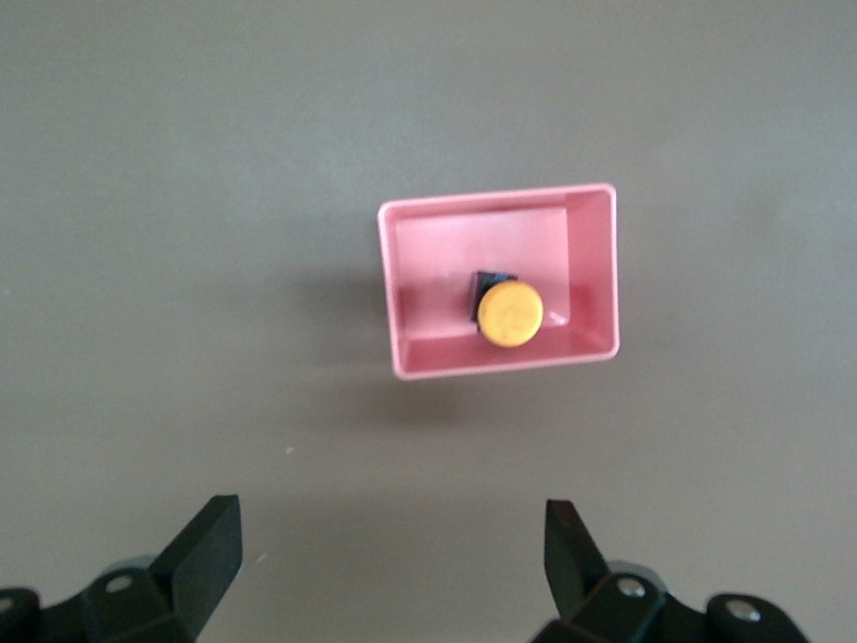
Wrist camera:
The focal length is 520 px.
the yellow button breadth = 0.04 metres
